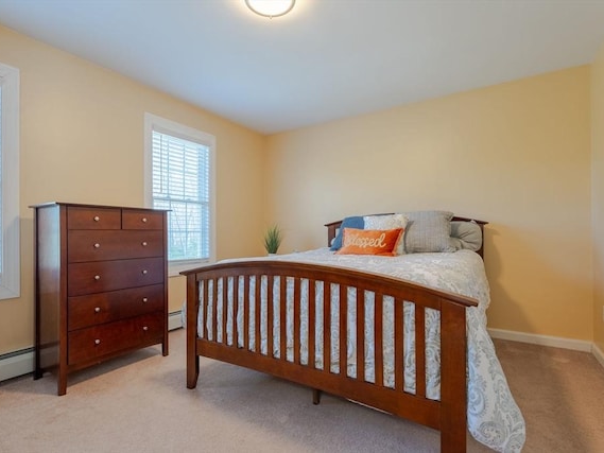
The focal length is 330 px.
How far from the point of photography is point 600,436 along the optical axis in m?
1.56

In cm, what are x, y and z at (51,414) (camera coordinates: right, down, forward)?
(-133, 100, 167)

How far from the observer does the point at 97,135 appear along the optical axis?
2580 mm

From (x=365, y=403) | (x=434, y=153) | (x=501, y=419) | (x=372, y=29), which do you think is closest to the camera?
(x=501, y=419)

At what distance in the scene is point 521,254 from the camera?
9.53 feet

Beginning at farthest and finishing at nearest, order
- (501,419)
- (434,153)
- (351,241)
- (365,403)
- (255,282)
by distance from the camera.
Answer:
(434,153) > (351,241) > (255,282) > (365,403) > (501,419)

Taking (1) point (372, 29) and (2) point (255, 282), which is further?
(1) point (372, 29)

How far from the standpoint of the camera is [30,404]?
177cm

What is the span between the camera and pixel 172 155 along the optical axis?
10.7 ft

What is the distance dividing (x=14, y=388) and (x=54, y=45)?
2340mm

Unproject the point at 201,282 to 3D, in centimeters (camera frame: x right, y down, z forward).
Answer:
(-63, 35, 200)

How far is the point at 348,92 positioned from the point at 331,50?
2.52ft

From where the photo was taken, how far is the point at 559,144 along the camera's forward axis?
9.12 ft

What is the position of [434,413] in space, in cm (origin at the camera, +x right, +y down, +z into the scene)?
(50, 71, 125)

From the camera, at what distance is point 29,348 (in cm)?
215

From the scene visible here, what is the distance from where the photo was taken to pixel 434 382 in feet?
4.14

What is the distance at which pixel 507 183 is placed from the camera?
2956mm

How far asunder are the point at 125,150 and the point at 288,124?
6.39ft

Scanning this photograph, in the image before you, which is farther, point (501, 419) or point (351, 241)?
point (351, 241)

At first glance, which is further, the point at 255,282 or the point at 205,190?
the point at 205,190

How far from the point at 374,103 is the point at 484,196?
55.5 inches

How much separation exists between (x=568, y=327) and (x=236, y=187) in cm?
351

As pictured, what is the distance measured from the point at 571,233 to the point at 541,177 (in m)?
0.51
